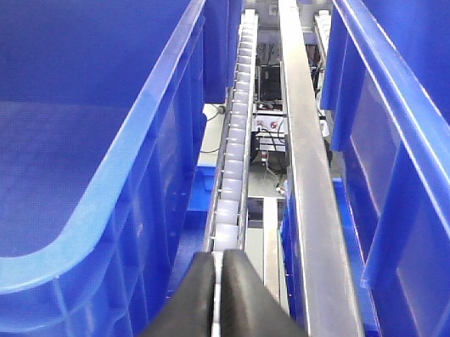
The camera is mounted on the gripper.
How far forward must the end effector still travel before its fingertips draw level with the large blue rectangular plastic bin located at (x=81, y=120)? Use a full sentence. The large blue rectangular plastic bin located at (x=81, y=120) lies ahead of the gripper tips, along the gripper axis, by 41.3 cm.
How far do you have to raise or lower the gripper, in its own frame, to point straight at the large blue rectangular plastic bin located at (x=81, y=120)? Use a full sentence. The gripper's vertical error to the large blue rectangular plastic bin located at (x=81, y=120), expressed in its own frame, is 6.0 cm down.
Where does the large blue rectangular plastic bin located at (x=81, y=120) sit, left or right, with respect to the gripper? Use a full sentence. In this image, the large blue rectangular plastic bin located at (x=81, y=120) sits on the gripper's left.
